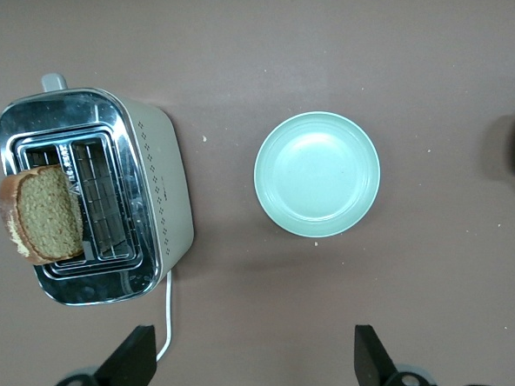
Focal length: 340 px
Which way, right or left, should the toaster be shifted to be centred horizontally in the image? Answer: right
The toaster doesn't move, so does the mint-green plate at (316, 172) have to travel farther from the camera or closer to the camera to get to it? Answer: closer
The mint-green plate at (316, 172) is fixed in place; which horizontal direction should the toaster be shifted to reach it? Answer: right
